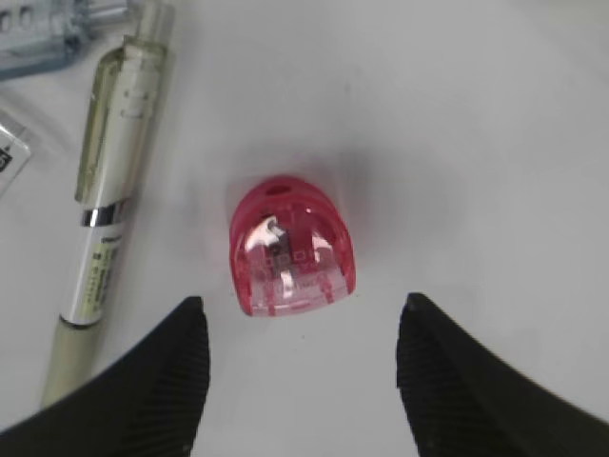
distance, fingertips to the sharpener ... 2.0 cm
